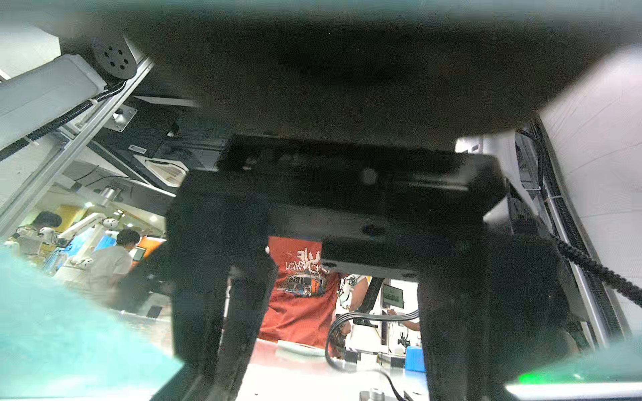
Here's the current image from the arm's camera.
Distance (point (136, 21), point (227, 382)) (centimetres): 10
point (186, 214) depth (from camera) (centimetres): 7
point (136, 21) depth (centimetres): 5
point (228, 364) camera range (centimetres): 8
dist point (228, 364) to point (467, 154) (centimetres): 10
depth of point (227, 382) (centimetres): 8
